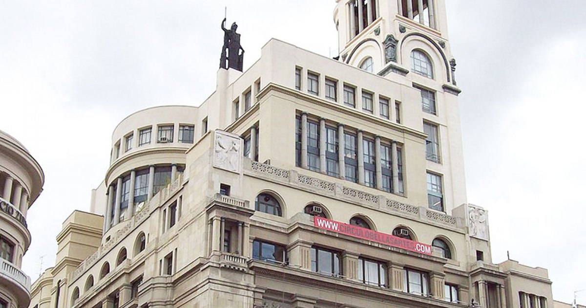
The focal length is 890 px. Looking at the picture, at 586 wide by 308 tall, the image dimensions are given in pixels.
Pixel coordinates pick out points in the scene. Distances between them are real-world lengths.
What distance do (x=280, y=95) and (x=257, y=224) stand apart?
14.9 meters

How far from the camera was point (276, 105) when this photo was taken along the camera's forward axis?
7850 centimetres

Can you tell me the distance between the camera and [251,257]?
221 feet

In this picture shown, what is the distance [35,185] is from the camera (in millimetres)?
66312

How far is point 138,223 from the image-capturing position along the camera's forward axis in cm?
7875

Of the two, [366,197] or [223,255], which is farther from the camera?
[366,197]

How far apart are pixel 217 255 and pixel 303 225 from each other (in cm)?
813

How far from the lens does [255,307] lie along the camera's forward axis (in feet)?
214

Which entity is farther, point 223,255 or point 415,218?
point 415,218

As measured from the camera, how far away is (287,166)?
75.9 meters

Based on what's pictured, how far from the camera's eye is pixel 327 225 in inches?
2805

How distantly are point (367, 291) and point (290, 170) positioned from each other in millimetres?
11719

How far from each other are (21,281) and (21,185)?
738cm

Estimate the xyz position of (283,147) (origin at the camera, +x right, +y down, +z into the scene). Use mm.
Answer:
(-819, -525, 76688)

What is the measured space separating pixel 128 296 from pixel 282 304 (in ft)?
52.6

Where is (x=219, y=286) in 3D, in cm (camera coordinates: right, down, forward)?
(-530, 950, 6388)

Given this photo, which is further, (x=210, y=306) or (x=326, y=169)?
(x=326, y=169)

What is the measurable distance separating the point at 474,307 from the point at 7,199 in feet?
131

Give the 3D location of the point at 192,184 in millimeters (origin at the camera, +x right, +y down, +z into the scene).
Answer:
(-7971, 2374, 70438)

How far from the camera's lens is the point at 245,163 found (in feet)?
234

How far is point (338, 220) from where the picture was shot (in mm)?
74375
